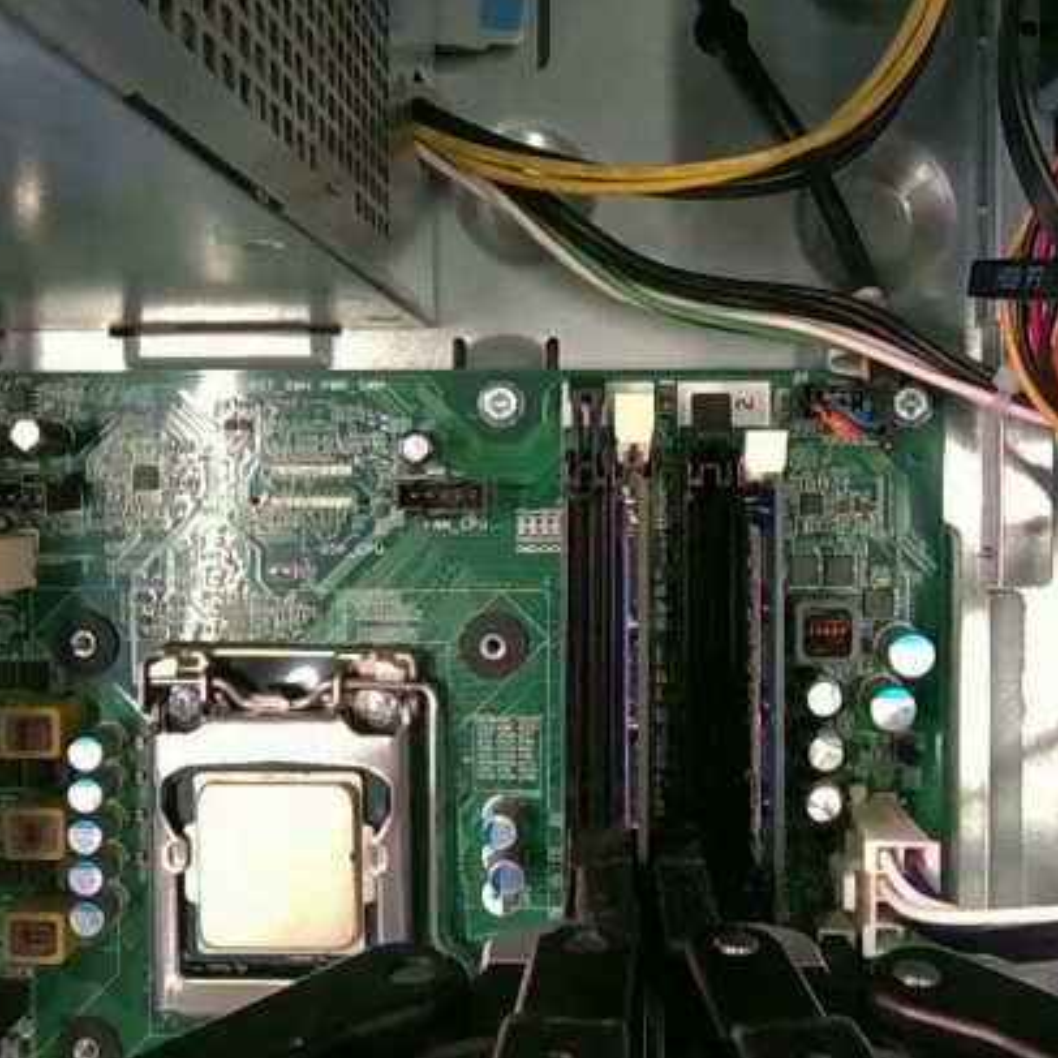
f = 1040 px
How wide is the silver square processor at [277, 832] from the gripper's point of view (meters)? 0.030 meters
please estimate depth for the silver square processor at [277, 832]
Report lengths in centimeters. 18.0 centimeters
